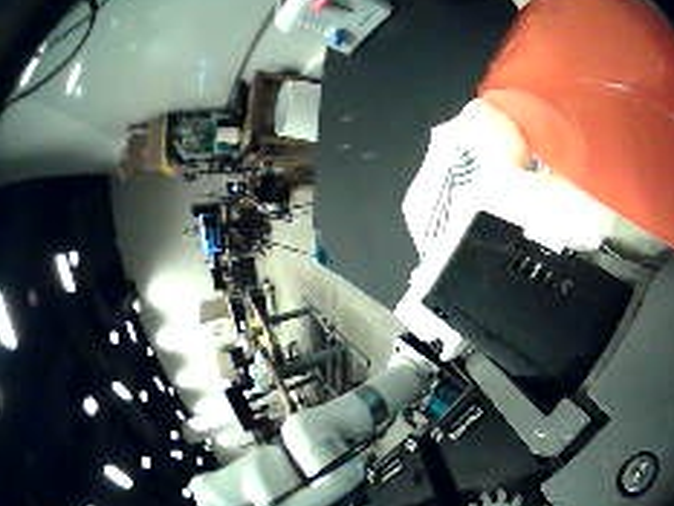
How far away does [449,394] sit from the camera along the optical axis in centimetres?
36.8

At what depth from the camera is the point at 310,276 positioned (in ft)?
8.688

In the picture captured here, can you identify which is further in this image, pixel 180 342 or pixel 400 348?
pixel 180 342

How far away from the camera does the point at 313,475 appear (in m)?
0.230

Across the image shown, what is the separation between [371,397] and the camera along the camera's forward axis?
37.7 cm

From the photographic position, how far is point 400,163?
350mm

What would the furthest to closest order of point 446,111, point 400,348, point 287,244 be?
point 287,244, point 400,348, point 446,111

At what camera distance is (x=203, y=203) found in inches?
187.89

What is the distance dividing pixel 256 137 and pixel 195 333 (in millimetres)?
6130

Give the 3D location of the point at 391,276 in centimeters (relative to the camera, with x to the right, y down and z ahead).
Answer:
(10.2, 4.2, 40.1)

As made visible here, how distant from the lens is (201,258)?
5.207 m

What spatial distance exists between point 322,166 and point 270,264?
3.966 meters

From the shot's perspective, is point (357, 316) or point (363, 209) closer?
point (363, 209)

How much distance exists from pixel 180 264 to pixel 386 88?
6.183 metres

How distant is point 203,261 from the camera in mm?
5254

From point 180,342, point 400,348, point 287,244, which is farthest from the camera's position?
point 180,342

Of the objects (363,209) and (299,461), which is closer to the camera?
(299,461)

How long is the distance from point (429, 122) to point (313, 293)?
247.6cm

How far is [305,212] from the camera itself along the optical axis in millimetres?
2581

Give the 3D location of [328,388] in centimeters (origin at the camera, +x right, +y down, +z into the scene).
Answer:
(-16.1, 186.9, 270.5)

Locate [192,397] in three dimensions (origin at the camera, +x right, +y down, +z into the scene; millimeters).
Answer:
(-4627, 4243, 5212)

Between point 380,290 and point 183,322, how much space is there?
6585 mm

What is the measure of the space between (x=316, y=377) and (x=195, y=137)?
322.2 cm
